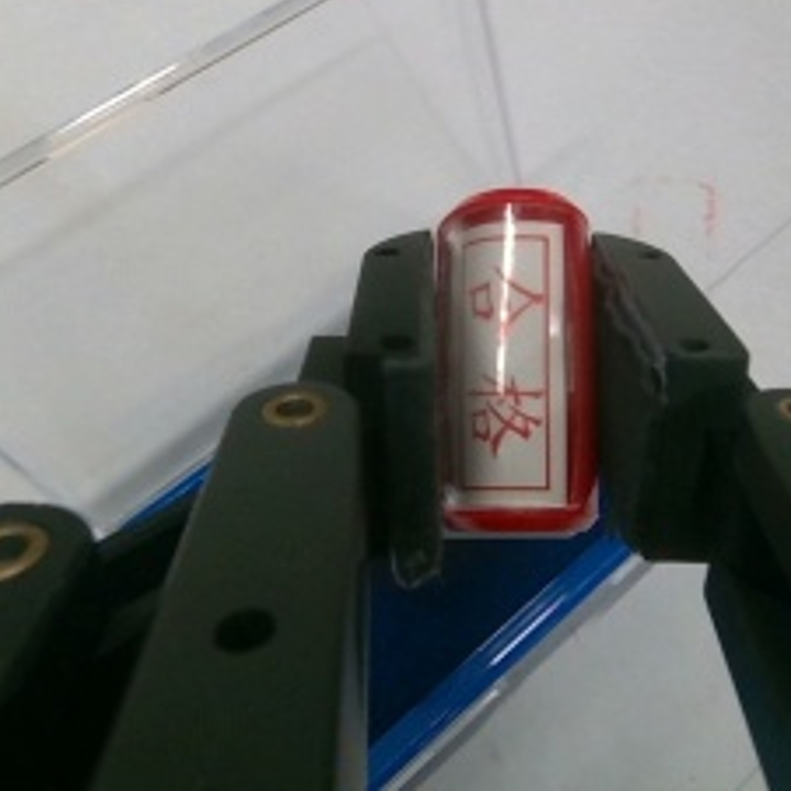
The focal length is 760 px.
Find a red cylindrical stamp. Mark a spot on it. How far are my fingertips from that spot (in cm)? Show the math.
Where the fingertips would meet: at (492, 338), depth ≈ 10.8 cm
Red cylindrical stamp: at (512, 236), depth ≈ 10.5 cm
Forward = object depth − fingertip depth = 10.5 − 10.8 = -0.3 cm
Right of the fingertips ≈ 0.3 cm
Down from the fingertips ≈ -1.4 cm
Straight-line distance = √(forward² + right² + down²) = √((-0.3)² + 0.3² + (-1.4)²) = 1.5 cm
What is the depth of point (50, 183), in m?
0.233
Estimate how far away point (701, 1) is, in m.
0.267
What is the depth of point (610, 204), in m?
0.235
